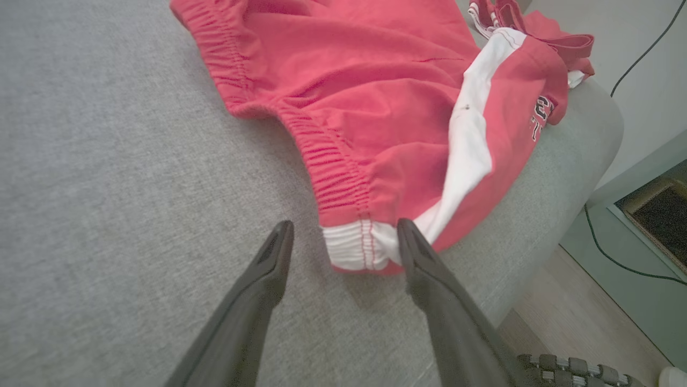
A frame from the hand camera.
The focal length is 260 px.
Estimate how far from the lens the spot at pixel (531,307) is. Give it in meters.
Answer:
0.547 meters
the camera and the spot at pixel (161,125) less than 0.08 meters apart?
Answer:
no
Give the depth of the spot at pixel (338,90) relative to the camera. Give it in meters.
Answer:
0.149 meters
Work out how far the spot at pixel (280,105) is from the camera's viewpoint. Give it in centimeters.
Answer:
12.2 centimeters
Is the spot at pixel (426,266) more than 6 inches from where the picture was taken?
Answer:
no
